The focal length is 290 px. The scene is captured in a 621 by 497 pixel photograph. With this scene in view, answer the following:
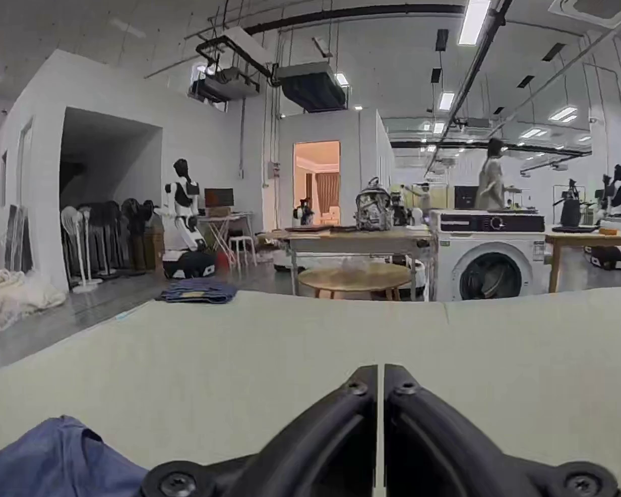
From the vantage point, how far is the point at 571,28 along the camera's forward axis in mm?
3213

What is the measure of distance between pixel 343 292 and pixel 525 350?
116.6cm

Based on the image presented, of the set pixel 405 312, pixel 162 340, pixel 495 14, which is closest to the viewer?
pixel 162 340

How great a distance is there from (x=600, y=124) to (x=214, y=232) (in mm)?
8272

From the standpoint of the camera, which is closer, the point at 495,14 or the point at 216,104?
the point at 495,14

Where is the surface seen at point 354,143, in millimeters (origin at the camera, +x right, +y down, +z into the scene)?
(933, -2414, 6237)

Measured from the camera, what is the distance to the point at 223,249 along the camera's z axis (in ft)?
14.769

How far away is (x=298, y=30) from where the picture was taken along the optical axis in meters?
5.630

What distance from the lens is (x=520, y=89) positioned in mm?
6455

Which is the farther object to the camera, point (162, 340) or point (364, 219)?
point (364, 219)

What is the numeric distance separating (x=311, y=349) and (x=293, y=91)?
5.714 m

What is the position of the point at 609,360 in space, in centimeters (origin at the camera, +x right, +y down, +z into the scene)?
(61.5, 25.6, 34.5)

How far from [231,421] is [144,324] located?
0.508m

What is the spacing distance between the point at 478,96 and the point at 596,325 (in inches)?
370.11

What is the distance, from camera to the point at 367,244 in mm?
1609

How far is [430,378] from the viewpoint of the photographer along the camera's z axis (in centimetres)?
48.2

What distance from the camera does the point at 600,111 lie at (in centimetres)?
355.7

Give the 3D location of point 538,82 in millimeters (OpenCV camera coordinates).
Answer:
(6911, -5399, 6029)

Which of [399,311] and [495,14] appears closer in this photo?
[399,311]

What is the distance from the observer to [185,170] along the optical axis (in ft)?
11.876

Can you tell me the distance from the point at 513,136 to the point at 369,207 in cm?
828.1

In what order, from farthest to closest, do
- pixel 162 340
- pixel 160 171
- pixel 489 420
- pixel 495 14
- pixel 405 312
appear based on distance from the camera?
pixel 160 171 > pixel 495 14 > pixel 405 312 > pixel 162 340 > pixel 489 420

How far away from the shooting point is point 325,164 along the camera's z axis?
7.003 metres
